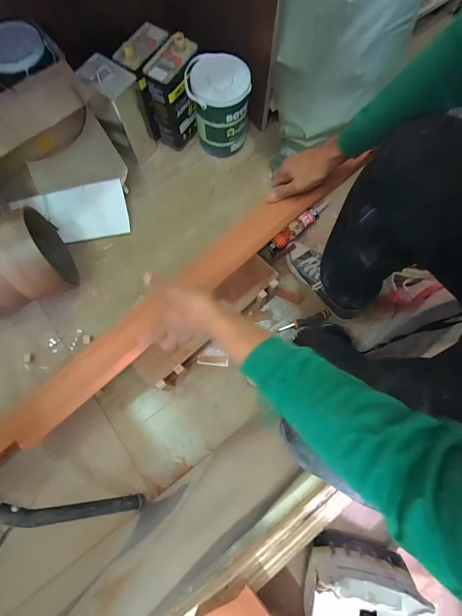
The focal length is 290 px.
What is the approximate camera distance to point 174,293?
1.232 ft

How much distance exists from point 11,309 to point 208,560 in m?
0.720

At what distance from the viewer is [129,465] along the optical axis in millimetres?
746

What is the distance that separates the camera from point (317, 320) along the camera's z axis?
84.4cm

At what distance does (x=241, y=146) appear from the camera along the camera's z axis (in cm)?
96.6

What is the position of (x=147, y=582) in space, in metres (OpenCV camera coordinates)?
(-0.124, 0.410, 0.426)

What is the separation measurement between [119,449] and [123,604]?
0.366m

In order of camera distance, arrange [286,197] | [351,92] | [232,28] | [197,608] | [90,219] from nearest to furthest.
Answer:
[197,608] < [286,197] < [351,92] < [90,219] < [232,28]

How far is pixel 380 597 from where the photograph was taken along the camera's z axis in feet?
0.998

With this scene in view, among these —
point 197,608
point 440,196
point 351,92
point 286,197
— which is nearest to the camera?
point 197,608

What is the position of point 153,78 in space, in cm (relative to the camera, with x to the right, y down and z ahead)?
(-21.0, -62.4, 77.6)

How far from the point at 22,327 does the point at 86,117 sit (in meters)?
0.659

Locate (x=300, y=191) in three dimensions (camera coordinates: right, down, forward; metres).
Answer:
(0.140, -0.234, 0.575)

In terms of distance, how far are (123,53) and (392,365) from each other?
97.3 centimetres

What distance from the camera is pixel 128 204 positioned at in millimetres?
952

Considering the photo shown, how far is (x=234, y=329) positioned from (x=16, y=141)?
0.977m

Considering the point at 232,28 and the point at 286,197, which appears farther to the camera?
the point at 232,28

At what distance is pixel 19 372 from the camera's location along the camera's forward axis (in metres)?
0.791

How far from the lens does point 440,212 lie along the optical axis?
0.437m

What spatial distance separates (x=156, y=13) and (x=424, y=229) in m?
0.996

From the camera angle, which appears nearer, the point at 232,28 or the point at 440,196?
the point at 440,196

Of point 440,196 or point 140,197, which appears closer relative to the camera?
point 440,196

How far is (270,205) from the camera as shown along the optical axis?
0.599 metres
